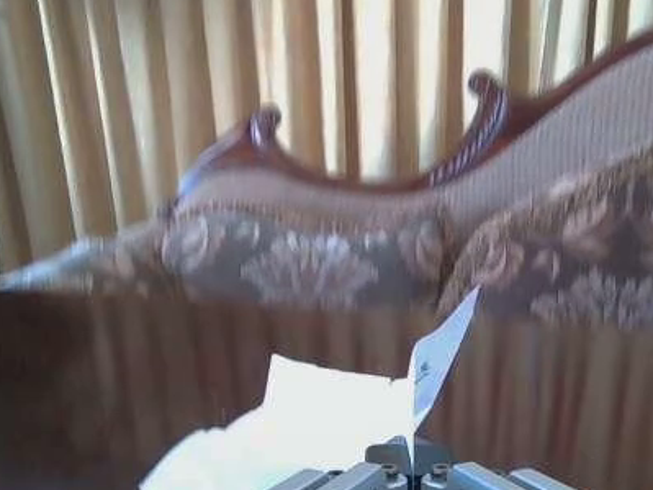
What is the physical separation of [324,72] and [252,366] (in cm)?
190.9

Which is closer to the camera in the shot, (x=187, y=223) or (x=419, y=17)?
(x=187, y=223)

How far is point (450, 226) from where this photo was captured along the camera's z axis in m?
1.447

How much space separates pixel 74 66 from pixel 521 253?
1.885 metres

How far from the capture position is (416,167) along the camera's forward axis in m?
2.177

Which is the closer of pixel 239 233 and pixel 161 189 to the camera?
pixel 239 233

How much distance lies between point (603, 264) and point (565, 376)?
0.968 m

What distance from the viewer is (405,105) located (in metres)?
2.127

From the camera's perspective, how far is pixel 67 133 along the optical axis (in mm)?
2521

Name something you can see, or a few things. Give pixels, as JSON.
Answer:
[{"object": "paper scrap", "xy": [297, 420]}]

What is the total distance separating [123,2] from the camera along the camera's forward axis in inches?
92.42

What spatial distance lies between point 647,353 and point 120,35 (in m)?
2.344

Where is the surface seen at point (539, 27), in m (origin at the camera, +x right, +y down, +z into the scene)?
(0.639, -0.650, 1.940)

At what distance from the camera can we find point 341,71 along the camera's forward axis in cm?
216.5

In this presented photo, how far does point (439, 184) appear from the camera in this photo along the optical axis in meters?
1.608

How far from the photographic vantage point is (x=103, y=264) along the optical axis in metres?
1.495

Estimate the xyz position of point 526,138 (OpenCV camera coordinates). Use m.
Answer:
(0.476, -0.252, 1.521)

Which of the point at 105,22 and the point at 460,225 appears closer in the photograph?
the point at 460,225
